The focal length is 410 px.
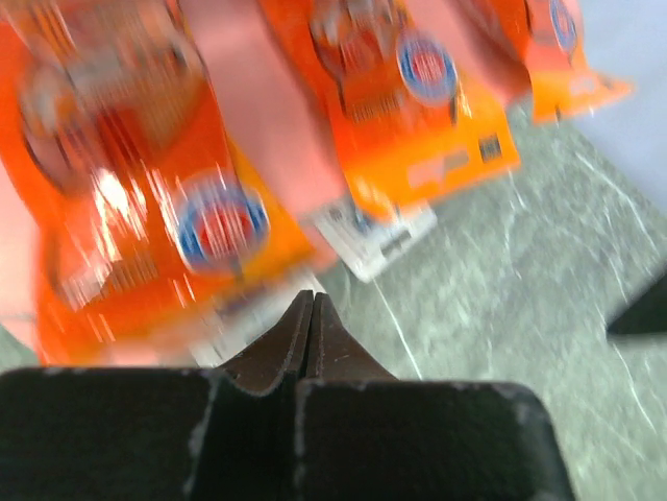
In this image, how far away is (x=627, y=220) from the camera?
1.661 ft

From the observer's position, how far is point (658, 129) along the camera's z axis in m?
0.527

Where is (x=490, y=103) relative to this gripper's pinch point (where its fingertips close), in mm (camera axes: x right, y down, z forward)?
(68, -76, 10)

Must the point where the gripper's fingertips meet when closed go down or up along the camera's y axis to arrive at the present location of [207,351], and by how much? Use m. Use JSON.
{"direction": "down", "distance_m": 0.047}

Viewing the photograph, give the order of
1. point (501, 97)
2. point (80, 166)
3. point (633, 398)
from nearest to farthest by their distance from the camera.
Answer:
point (80, 166), point (501, 97), point (633, 398)

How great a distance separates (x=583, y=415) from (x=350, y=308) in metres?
0.247

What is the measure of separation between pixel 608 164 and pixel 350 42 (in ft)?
1.735

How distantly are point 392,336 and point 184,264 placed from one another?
0.276 meters

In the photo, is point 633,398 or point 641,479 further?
point 633,398

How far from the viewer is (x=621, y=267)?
470mm

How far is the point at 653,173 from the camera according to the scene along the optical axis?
55.8cm

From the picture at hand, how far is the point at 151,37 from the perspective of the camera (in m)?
0.103

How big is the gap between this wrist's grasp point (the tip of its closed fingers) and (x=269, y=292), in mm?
154

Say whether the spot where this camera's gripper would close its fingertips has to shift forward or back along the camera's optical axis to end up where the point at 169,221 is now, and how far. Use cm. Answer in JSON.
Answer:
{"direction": "back", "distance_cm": 5.2}

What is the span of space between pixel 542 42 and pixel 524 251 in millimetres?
284

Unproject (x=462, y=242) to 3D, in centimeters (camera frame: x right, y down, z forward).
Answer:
(13.1, -1.1, 41.1)

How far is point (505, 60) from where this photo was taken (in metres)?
0.200

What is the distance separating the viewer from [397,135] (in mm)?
146

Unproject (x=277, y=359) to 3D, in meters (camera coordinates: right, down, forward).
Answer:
(-0.011, 0.022, 0.085)

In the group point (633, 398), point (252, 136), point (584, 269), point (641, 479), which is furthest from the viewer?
point (584, 269)

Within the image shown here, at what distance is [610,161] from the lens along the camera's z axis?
0.542 metres

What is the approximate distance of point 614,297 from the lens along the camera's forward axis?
0.449m

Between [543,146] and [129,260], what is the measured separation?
0.535m

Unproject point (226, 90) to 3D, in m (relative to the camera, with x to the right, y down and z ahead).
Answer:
(-0.039, -0.060, 0.150)

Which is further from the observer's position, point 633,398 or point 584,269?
point 584,269

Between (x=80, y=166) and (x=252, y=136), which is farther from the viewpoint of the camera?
(x=252, y=136)
